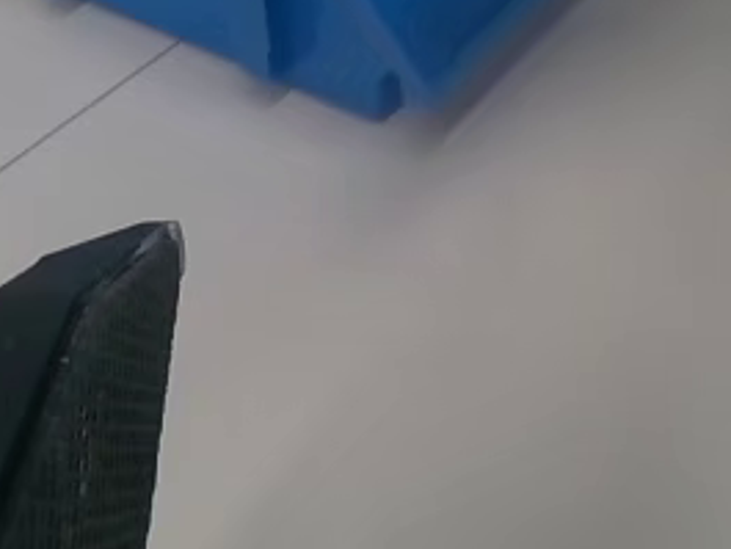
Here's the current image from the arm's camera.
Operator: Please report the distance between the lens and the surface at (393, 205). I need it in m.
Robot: Approx. 0.286 m
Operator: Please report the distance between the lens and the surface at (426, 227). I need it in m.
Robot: Approx. 0.279 m
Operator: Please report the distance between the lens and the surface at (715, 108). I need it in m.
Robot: Approx. 0.299 m
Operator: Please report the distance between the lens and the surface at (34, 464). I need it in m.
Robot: Approx. 0.067 m
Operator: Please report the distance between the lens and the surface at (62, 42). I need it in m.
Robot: Approx. 0.353 m
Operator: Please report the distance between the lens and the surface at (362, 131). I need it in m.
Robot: Approx. 0.307 m
